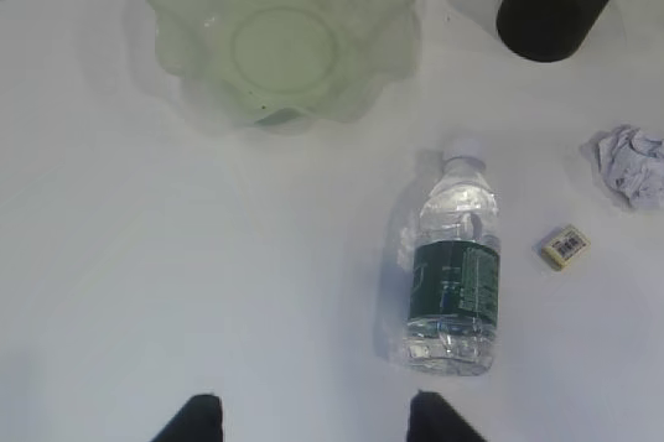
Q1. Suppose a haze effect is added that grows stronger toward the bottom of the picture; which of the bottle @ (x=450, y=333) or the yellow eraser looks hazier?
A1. the bottle

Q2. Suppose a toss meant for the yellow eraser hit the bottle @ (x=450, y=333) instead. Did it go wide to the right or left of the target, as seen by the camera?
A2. left

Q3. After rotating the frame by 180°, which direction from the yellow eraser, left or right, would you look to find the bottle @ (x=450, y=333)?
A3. right

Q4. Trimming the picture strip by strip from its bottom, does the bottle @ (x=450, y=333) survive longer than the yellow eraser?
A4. no

